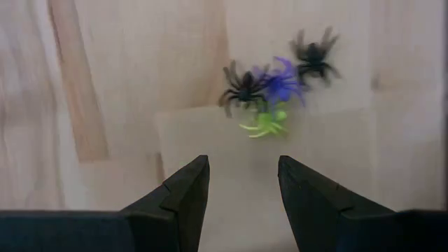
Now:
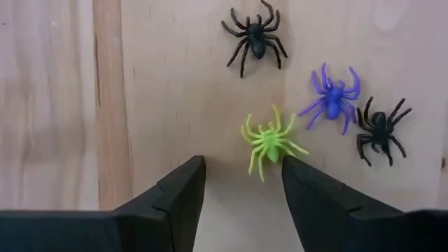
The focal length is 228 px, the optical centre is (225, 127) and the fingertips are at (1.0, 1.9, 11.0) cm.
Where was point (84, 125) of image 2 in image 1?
[52, 86]
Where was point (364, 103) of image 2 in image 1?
[296, 35]
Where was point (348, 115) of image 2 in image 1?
[285, 48]
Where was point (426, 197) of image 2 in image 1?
[365, 115]
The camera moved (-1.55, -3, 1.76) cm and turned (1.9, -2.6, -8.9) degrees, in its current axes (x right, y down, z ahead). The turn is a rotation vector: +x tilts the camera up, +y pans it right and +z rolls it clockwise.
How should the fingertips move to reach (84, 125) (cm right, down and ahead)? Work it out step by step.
In image 1: (52, 86)
Lens distortion: small
Without the rotation = (52, 86) rotated by (-1.9, 2.6, 8.9) degrees = (76, 70)
Shift in y = 70 - 125 = -55 px
Pixels from centre = 70 - 127 = -57 px
Depth = (focal length · move down - pixels from centre · move ahead) / shift = (228 · (-3) - (-57) · 1.76) / (-55) = (-684 - (-100.32)) / (-55) = -583.68 / (-55) = 10.6 cm
Right of the camera = (x - centre x) · depth / focal length = (84 - 225) · 10.6 / 228 = -6.6 cm
Down from the camera = (y - centre y) · depth / focal length = (125 - 127) · 10.6 / 228 = -0.1 cm
Offset = (right, down, depth) - fingertips = (-6.6, -0.1, 10.6) - (1.0, 1.9, 11.0) = (-7.6, -2.0, -0.4) cm
Would closing now pinch that exact spot? no
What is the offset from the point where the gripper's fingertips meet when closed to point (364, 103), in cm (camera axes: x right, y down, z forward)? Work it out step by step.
In image 1: (296, 35)
Lens distortion: small
Without the rotation = (296, 35) rotated by (-1.9, 2.6, 8.9) degrees = (320, 55)
Shift in y = 55 - 103 = -48 px
Pixels from centre = 55 - 127 = -72 px
Depth = (focal length · move down - pixels from centre · move ahead) / shift = (228 · (-3) - (-72) · 1.76) / (-48) = (-684 - (-126.72)) / (-48) = -557.28 / (-48) = 11.6 cm
Right of the camera ≈ 7.2 cm
Down from the camera ≈ -1.3 cm
Offset = (right, down, depth) - fingertips = (7.2, -1.3, 11.6) - (1.0, 1.9, 11.0) = (6.2, -3.2, 0.6) cm
Would closing now pinch that exact spot? no
